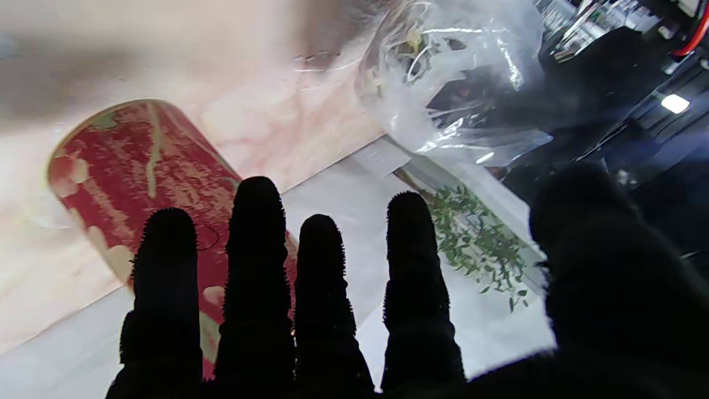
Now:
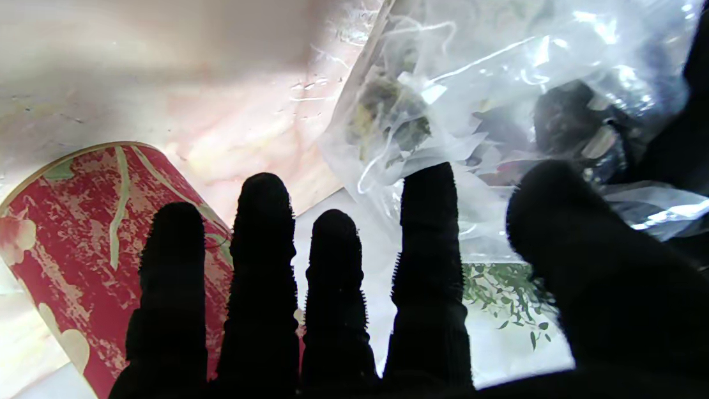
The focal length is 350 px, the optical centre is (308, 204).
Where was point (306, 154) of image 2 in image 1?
[306, 122]
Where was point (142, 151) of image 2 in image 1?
[168, 109]
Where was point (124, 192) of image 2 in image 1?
[157, 140]
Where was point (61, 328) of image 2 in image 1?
[109, 245]
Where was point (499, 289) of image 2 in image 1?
[483, 258]
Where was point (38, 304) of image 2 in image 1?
[88, 228]
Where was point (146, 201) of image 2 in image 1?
[175, 147]
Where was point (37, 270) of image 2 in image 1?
[88, 200]
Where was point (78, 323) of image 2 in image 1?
[124, 240]
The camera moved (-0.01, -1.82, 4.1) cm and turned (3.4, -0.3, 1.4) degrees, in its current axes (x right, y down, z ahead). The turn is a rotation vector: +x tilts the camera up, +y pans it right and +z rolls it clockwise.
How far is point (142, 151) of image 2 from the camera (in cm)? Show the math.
Same point in image 1: (168, 109)
Lens distortion: small
Without the rotation = (168, 109) rotated by (-3.4, 0.3, -1.4) degrees = (170, 134)
Disparity in x = 170 - 142 = 28 px
Pixels from centre = 170 - 308 = -138 px
Depth = (focal length * move right - pixels from centre * move ahead) / disparity = (350 * (-0.01) - (-138) * 4.1) / 28 = (-3.5 - (-565.8)) / 28 = 562.3 / 28 = 20.1 cm
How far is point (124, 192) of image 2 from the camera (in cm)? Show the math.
Same point in image 1: (157, 140)
Lens distortion: small
Without the rotation = (157, 140) rotated by (-3.4, 0.3, -1.4) degrees = (159, 165)
Disparity in x = 159 - 124 = 35 px
Pixels from centre = 159 - 308 = -149 px
Depth = (focal length * move right - pixels from centre * move ahead) / disparity = (350 * (-0.01) - (-149) * 4.1) / 35 = (-3.5 - (-610.9)) / 35 = 607.4 / 35 = 17.4 cm
